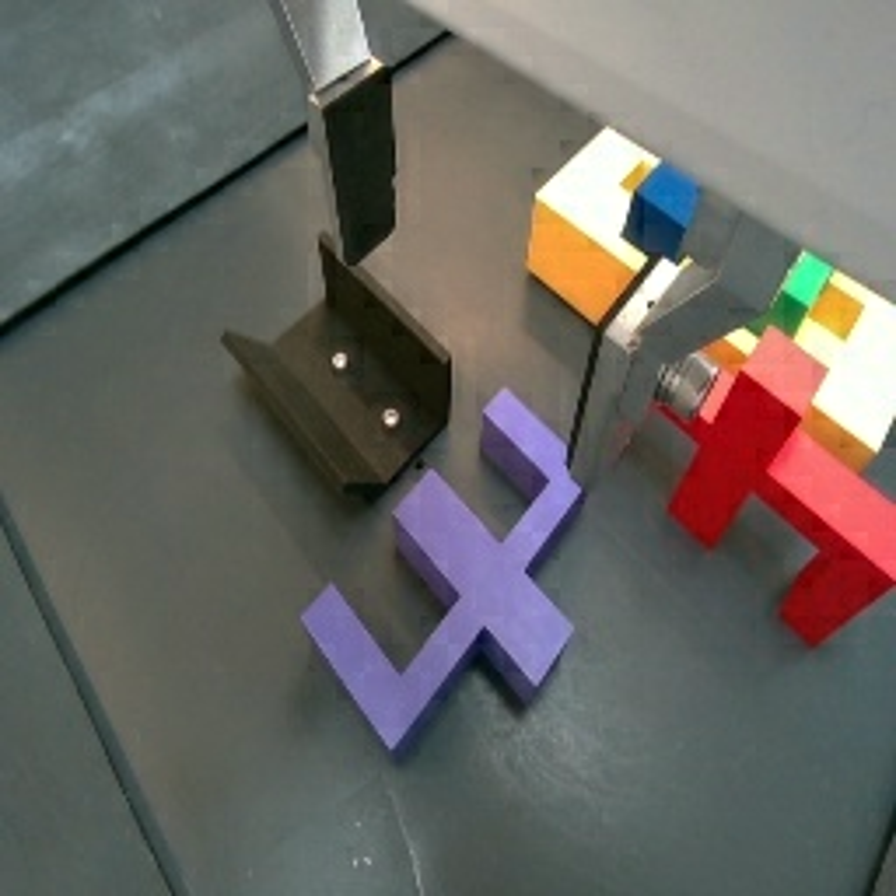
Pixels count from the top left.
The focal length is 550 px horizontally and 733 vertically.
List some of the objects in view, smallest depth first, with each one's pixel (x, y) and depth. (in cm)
- red puzzle block: [747, 432], 26.3 cm
- purple puzzle block: [495, 607], 27.5 cm
- yellow block: [852, 414], 29.5 cm
- green block: [810, 274], 30.3 cm
- yellow block: [729, 351], 32.2 cm
- blue block: [666, 201], 33.1 cm
- yellow block: [841, 302], 33.9 cm
- black metal bracket: [358, 383], 36.4 cm
- yellow block: [582, 253], 37.0 cm

